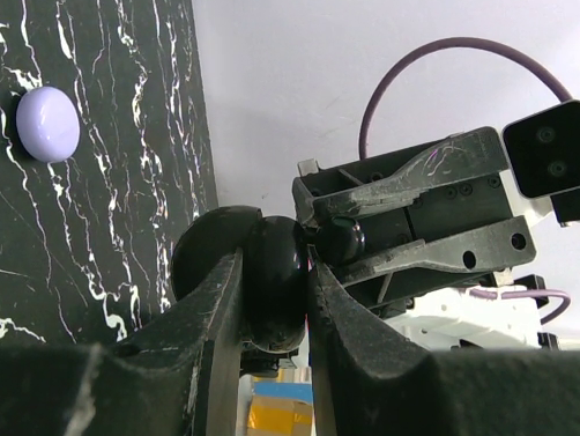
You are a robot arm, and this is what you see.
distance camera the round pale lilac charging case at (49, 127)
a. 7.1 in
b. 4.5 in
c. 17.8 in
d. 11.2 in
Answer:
d. 11.2 in
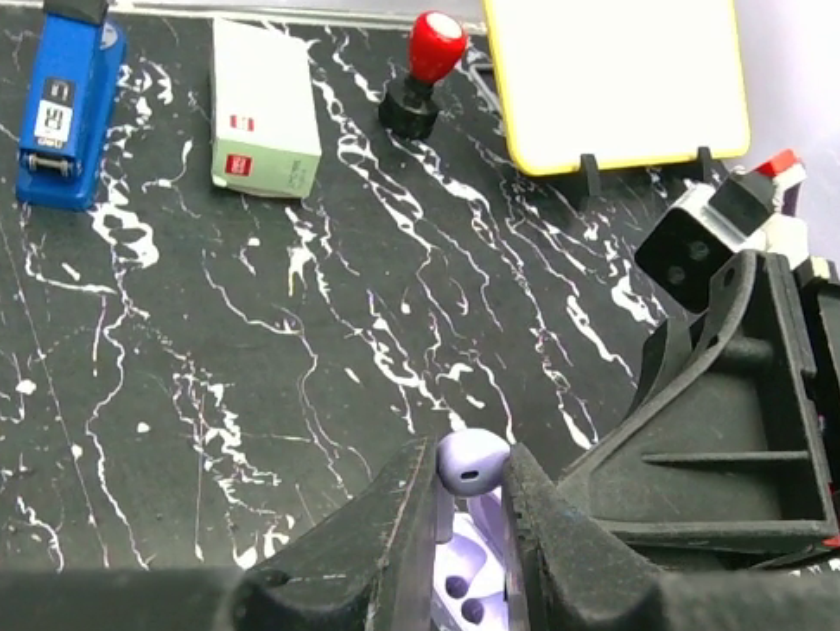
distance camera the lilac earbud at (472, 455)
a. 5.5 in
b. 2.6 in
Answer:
a. 5.5 in
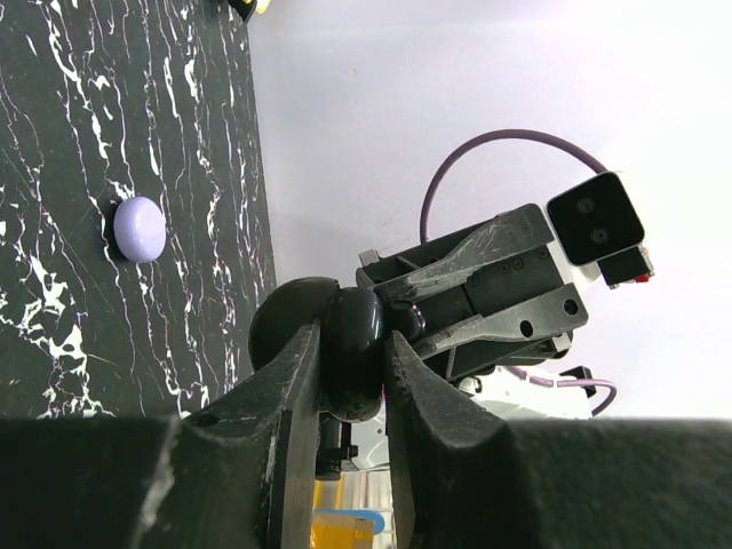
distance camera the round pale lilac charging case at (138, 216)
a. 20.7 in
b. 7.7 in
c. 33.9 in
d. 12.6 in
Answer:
d. 12.6 in
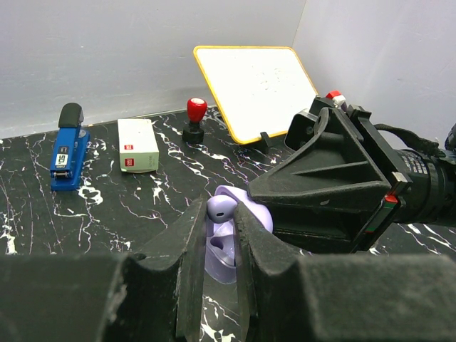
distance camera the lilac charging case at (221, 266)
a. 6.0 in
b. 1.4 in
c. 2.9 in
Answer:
a. 6.0 in
